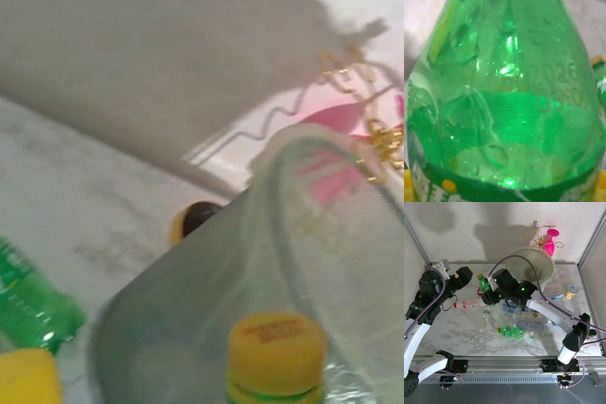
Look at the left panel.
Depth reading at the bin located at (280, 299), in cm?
34.1 cm.
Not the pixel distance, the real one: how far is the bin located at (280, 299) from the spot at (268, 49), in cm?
36.8 cm.
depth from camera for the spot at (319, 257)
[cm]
56.5 cm.
